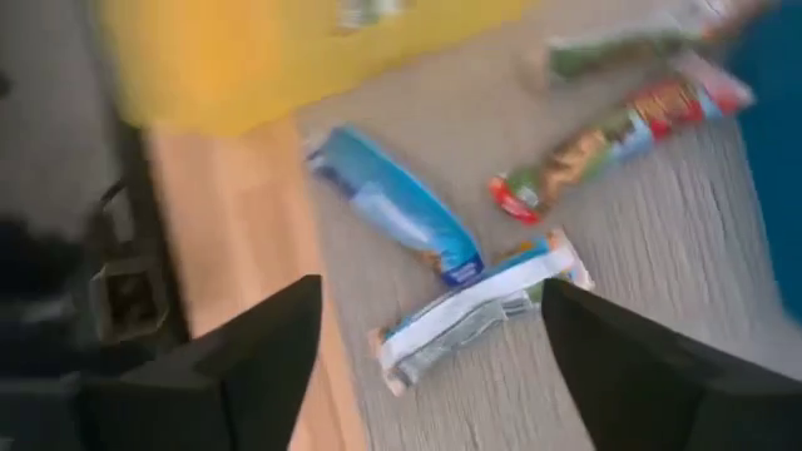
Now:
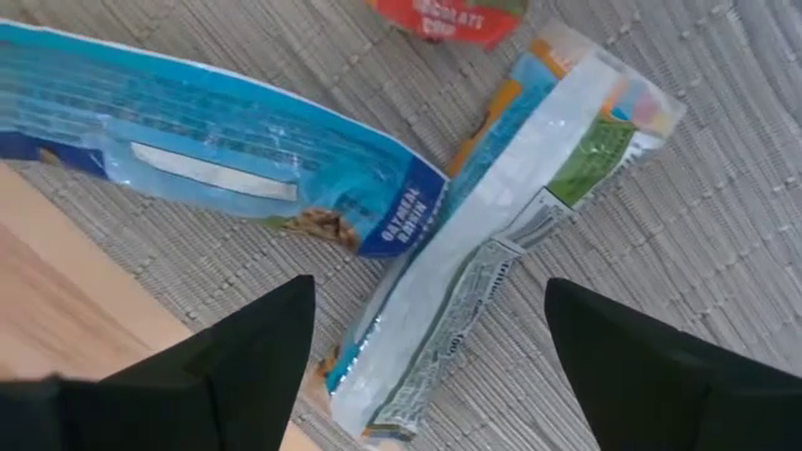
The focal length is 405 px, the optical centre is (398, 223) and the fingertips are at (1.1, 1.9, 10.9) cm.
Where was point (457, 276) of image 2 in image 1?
[472, 310]
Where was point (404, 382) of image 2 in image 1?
[424, 348]
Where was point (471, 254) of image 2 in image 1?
[482, 303]
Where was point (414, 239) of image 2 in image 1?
[462, 283]
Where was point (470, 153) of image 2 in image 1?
[501, 262]
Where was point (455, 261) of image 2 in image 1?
[474, 302]
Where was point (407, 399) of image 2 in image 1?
[421, 359]
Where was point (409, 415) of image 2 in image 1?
[416, 370]
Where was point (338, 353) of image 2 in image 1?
[399, 323]
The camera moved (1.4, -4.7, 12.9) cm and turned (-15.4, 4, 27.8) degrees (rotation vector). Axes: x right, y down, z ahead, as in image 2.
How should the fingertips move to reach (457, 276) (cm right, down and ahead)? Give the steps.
In image 1: (472, 310)
Lens distortion: small
With the camera's turn undone = (472, 310) rotated by (15.4, -4, -27.8) degrees = (449, 167)
Parallax in y = 167 − 276 = -109 px
Pixels from centre = 167 − 223 = -56 px
Depth = (focal length × move down − pixels from centre × move ahead) / parallax = (405 × (-4.7) − (-56) × 12.9) / (-109) = (-1903.5 − (-722.4)) / (-109) = -1181.1 / (-109) = 10.8 cm
Right of the camera = (x − centre x) × depth / focal length = (457 − 398) × 10.8 / 405 = 1.6 cm
Down from the camera = (y − centre y) × depth / focal length = (276 − 223) × 10.8 / 405 = 1.4 cm
From the fingertips = (right, down, depth) − fingertips = (1.6, 1.4, 10.8) − (1.1, 1.9, 10.9) = (0.5, -0.5, -0.1) cm
Between the fingers? yes
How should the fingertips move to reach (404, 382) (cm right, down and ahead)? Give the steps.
In image 1: (424, 348)
Lens distortion: small
With the camera's turn undone = (424, 348) rotated by (15.4, -4, -27.8) degrees = (424, 221)
Parallax in y = 221 − 382 = -161 px
Pixels from centre = 221 − 223 = -2 px
Depth = (focal length × move down − pixels from centre × move ahead) / parallax = (405 × (-4.7) − (-2) × 12.9) / (-161) = (-1903.5 − (-25.8)) / (-161) = -1877.7 / (-161) = 11.7 cm
Right of the camera = (x − centre x) × depth / focal length = (404 − 398) × 11.7 / 405 = 0.2 cm
Down from the camera = (y − centre y) × depth / focal length = (382 − 223) × 11.7 / 405 = 4.6 cm
From the fingertips = (right, down, depth) − fingertips = (0.2, 4.6, 11.7) − (1.1, 1.9, 10.9) = (-0.9, 2.7, 0.8) cm
Between the fingers? no
